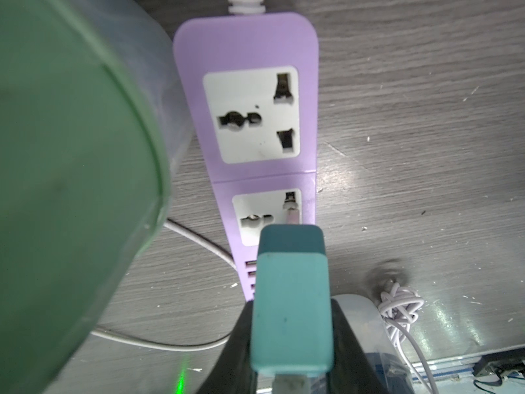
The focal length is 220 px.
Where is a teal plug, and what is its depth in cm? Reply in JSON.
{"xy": [291, 326], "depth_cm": 6.7}
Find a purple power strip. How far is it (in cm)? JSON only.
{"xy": [267, 40], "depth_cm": 7.2}
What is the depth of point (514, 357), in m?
0.354
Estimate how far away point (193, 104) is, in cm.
8.0
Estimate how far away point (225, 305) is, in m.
0.201
